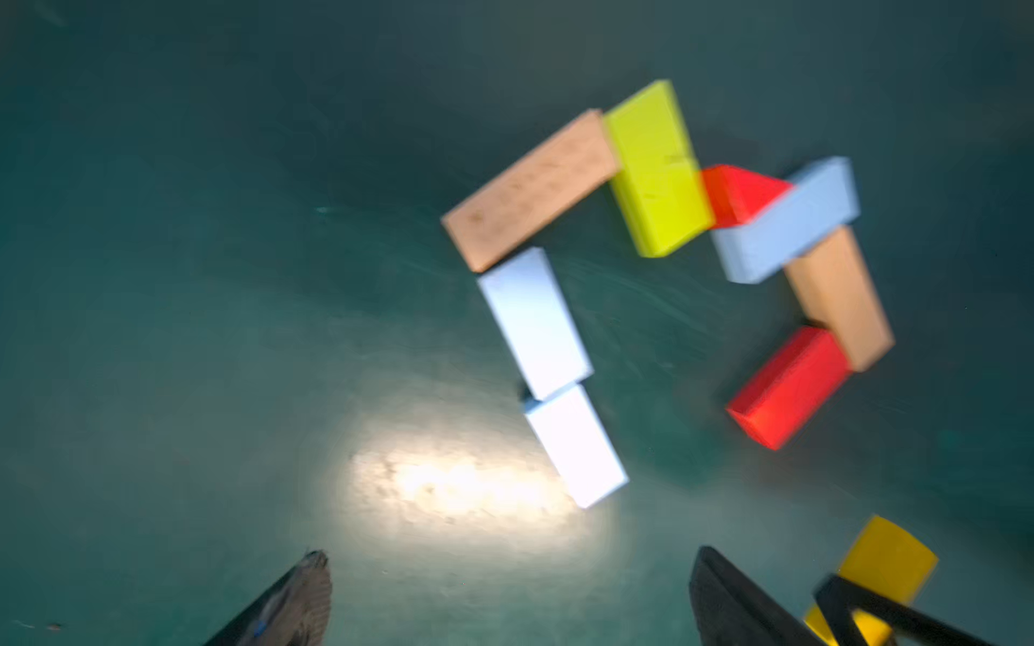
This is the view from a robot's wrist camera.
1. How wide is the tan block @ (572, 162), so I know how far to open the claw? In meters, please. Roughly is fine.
0.03 m or so.
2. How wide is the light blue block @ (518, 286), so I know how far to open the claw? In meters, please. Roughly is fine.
0.03 m or so.
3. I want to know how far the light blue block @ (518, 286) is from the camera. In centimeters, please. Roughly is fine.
Roughly 16 cm from the viewpoint.
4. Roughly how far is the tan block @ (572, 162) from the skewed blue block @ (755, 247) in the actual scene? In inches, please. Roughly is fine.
~4 in
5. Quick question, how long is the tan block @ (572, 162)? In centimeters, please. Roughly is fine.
Approximately 8 cm.
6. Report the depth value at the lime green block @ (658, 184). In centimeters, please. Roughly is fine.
Depth: 16 cm.
